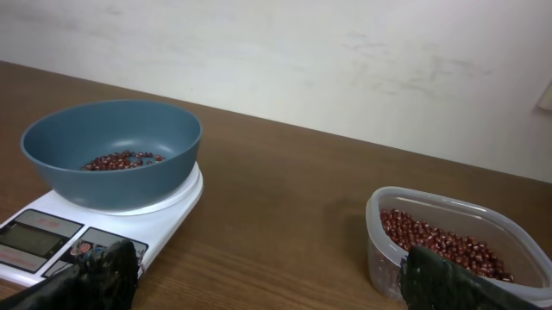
forward reach from the fingertips to the scale near column 54, row 224 (centimetres):
15
fingertip-to-bowl near column 90, row 130 distance (centimetres):
34
L/R of the scale near column 54, row 224 w.r.t. gripper:
left
